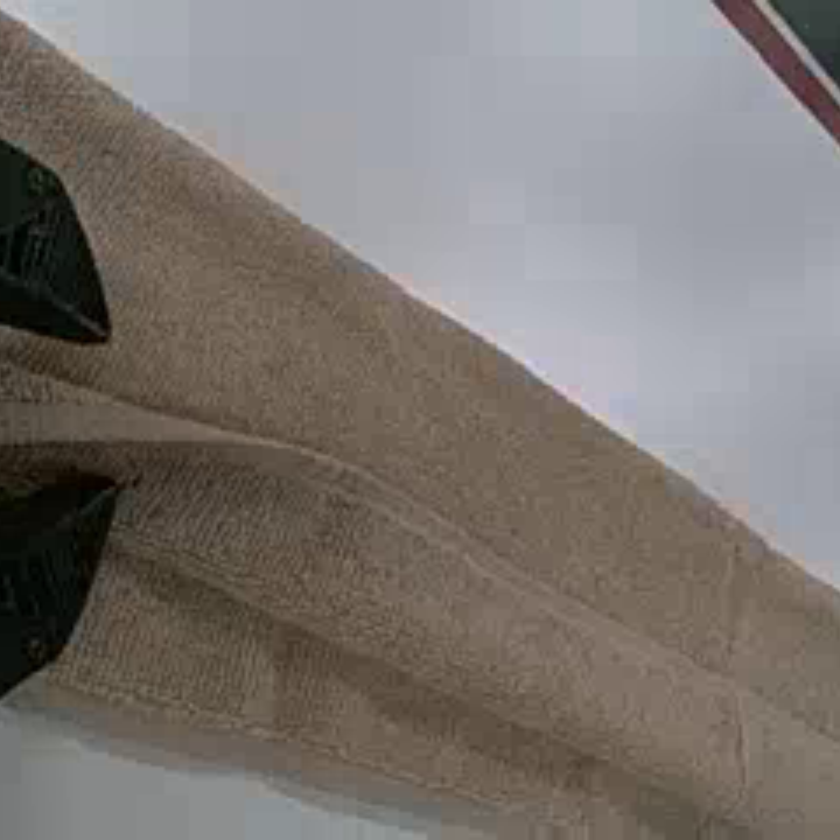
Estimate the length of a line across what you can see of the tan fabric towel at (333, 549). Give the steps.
True span ~ 16.1 cm
Endpoints: (195, 752), (476, 341)
Span in the image = sqrt((476 - 195)**2 + (752 - 341)**2) = 498 px
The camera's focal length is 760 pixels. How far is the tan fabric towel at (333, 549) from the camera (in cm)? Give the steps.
Distance from the camera = focal length * true span / span in the image = 760 * 16.1 / 498 = 24.6 cm
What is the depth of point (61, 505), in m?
0.166
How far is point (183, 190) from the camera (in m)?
0.218
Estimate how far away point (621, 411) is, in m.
0.327
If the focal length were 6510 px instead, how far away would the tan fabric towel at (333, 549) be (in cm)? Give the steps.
Distance from the camera = focal length * true span / span in the image = 6510 * 16.1 / 498 = 210.5 cm
